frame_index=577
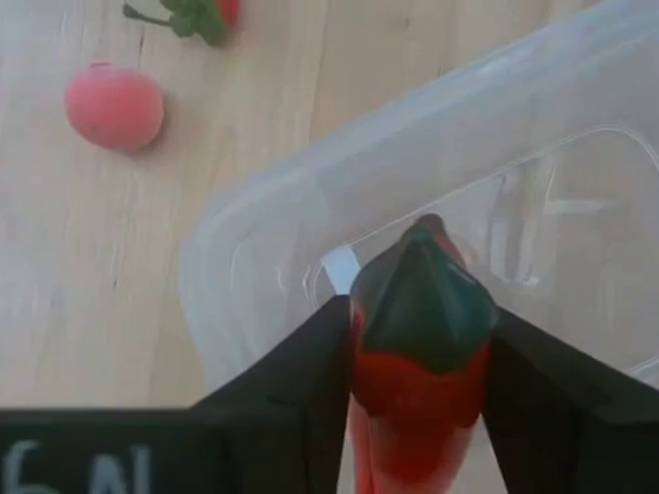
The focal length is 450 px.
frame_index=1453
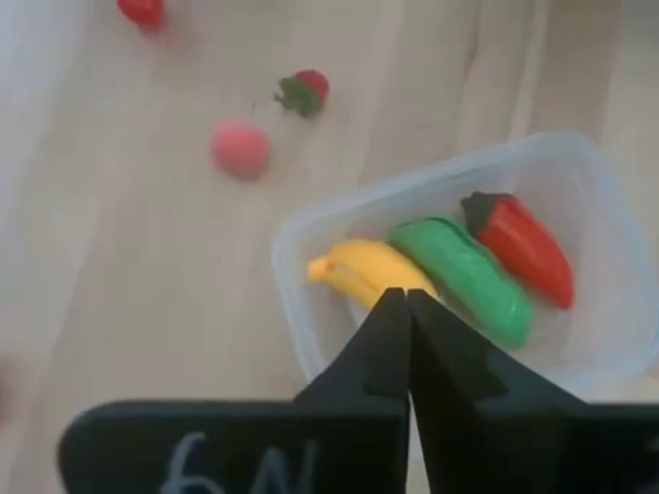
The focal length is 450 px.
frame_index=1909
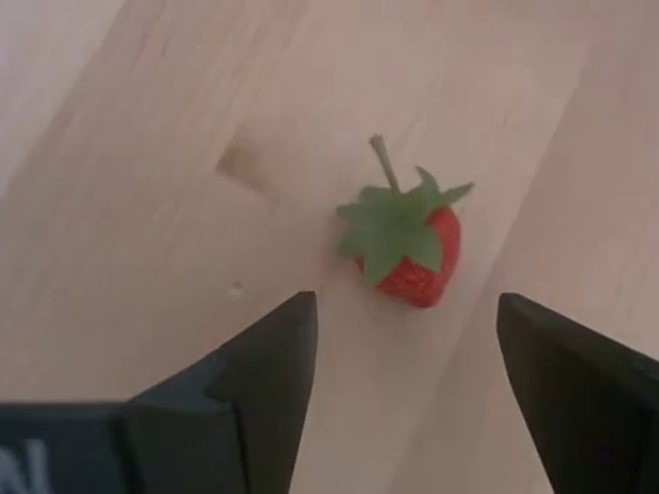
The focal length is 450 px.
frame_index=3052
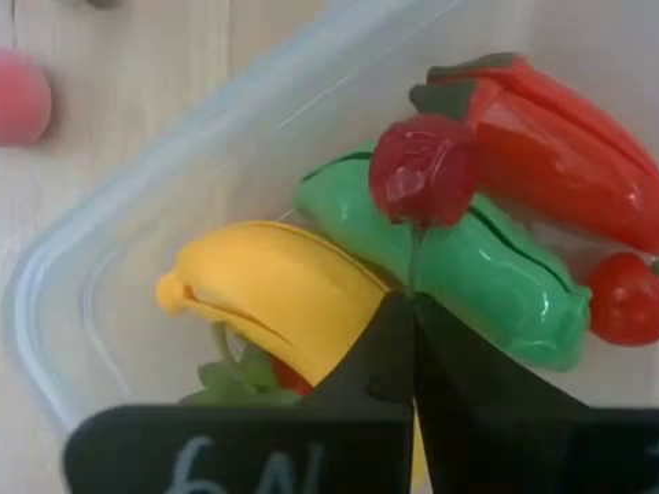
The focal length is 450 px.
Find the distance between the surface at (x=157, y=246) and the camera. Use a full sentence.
The estimated depth of the surface at (x=157, y=246) from the camera is 0.151 m.

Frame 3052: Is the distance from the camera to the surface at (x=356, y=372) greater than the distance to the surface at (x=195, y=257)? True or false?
false

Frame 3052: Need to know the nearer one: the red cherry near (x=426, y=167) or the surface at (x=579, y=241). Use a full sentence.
Between the red cherry near (x=426, y=167) and the surface at (x=579, y=241), the one closer to the camera is the red cherry near (x=426, y=167).

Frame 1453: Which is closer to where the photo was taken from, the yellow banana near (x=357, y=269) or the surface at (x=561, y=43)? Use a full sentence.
Of the yellow banana near (x=357, y=269) and the surface at (x=561, y=43), the one in front from the camera's view is the yellow banana near (x=357, y=269).

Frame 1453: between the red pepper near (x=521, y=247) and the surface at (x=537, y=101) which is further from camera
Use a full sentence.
Between the red pepper near (x=521, y=247) and the surface at (x=537, y=101), the one lying at greater depth is the surface at (x=537, y=101).

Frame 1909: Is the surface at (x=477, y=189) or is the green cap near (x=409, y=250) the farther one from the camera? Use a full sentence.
Of the surface at (x=477, y=189) and the green cap near (x=409, y=250), the one with the larger depth is the surface at (x=477, y=189).

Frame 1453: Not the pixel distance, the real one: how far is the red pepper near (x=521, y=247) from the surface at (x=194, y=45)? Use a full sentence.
In the real scene, the red pepper near (x=521, y=247) and the surface at (x=194, y=45) are separated by 0.229 m, point to point.

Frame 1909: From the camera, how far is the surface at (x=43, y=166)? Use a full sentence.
From the look of it, the surface at (x=43, y=166) is 0.127 m from the camera.

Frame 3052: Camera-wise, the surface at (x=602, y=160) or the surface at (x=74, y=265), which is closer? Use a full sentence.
Between the surface at (x=602, y=160) and the surface at (x=74, y=265), the one closer to the camera is the surface at (x=602, y=160).

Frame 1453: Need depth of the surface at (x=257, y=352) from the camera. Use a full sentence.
The surface at (x=257, y=352) sits 0.250 m from the camera.

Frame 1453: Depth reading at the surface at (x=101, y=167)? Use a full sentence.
The distance from the camera to the surface at (x=101, y=167) is 0.266 m.

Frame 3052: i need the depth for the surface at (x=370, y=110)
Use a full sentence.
The surface at (x=370, y=110) sits 0.138 m from the camera.

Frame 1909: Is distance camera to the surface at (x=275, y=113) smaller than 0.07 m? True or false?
false

